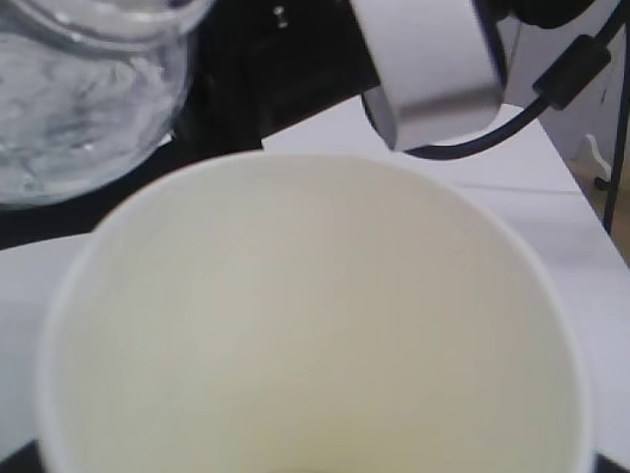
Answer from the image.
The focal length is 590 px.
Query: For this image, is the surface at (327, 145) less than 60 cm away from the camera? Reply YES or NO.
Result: YES.
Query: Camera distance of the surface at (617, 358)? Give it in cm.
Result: It's 25.3 cm away.
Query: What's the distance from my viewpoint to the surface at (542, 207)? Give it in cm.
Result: About 35.9 cm from the camera.
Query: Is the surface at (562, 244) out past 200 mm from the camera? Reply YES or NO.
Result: YES.
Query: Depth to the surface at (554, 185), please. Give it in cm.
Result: The depth is 38.4 cm.
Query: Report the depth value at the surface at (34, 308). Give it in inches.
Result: Estimated at 10.2 in.
